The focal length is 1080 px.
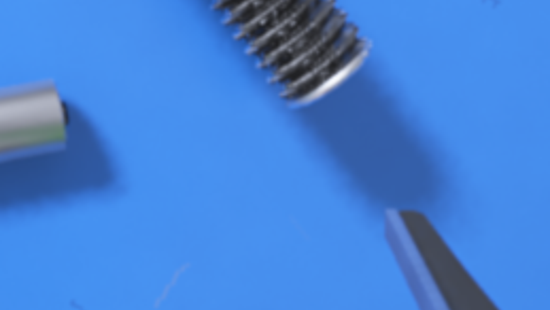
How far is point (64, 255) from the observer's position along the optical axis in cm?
21.8

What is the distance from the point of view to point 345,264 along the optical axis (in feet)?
0.771

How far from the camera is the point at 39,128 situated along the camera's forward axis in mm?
200

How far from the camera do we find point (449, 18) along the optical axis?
0.779 ft

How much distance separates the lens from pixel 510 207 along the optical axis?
24.5cm

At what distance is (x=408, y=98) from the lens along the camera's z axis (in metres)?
0.236

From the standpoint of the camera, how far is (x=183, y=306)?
0.226 metres

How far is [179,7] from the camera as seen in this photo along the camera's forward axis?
22.0 centimetres
